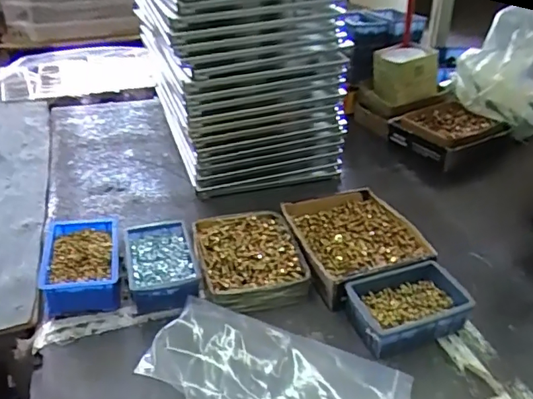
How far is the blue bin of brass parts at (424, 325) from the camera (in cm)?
66.9
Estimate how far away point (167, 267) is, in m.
0.71
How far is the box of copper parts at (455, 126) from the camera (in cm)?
109.0
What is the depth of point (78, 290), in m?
0.69
